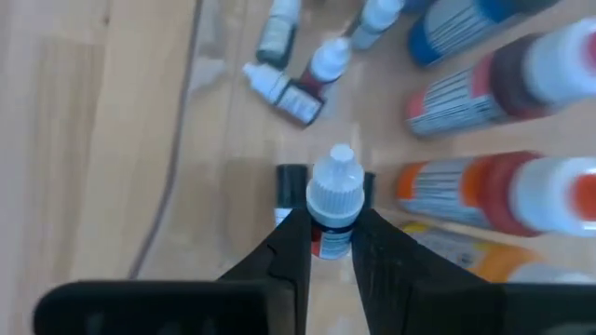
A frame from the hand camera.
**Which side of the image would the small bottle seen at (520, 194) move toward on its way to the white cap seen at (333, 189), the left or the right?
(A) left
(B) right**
A

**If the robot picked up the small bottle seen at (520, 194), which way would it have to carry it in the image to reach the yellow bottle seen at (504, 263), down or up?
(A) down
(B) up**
A

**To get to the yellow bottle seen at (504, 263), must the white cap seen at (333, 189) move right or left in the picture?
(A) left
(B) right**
B

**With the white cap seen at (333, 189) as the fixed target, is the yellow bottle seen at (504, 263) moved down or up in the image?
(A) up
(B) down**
A

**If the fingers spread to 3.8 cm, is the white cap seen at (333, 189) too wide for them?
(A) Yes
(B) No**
B

